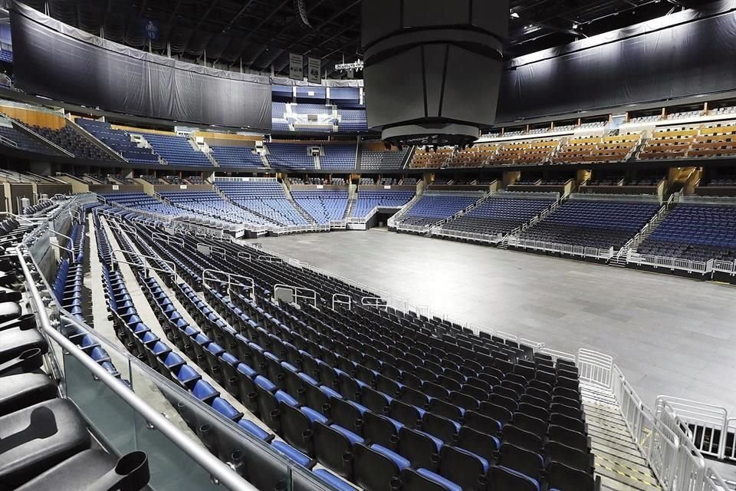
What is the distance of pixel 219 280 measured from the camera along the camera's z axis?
11.0 m

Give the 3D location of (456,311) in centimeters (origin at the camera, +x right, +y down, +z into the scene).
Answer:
(302, 226, 1241)

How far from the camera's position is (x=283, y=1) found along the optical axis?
1631cm

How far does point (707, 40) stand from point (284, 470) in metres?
28.8

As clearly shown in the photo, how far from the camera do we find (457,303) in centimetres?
1321

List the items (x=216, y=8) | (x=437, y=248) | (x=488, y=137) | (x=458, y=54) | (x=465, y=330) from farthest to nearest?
(x=488, y=137) → (x=437, y=248) → (x=216, y=8) → (x=465, y=330) → (x=458, y=54)

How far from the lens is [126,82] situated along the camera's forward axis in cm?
2927

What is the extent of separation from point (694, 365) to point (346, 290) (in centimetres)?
963

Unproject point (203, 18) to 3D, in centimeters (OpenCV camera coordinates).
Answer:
(-823, -1138, 1823)

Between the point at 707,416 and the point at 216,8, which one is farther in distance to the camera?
the point at 216,8

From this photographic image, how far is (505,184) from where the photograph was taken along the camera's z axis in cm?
3400

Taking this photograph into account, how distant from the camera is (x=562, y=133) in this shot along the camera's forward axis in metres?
31.7

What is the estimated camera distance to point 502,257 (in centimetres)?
2205

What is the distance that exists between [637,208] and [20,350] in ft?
95.3

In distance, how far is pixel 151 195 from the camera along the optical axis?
99.9 feet

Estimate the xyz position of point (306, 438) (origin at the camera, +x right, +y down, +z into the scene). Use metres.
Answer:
(-0.63, 1.98, 3.74)

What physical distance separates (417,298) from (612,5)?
63.5 ft

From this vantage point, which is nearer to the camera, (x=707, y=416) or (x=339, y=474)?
(x=339, y=474)

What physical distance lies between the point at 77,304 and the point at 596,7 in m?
25.2

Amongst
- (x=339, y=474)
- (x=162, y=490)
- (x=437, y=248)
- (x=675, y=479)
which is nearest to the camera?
(x=162, y=490)

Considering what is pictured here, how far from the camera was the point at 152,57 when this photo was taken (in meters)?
30.3

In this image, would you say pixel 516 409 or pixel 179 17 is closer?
pixel 516 409

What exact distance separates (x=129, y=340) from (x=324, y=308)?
6033 mm
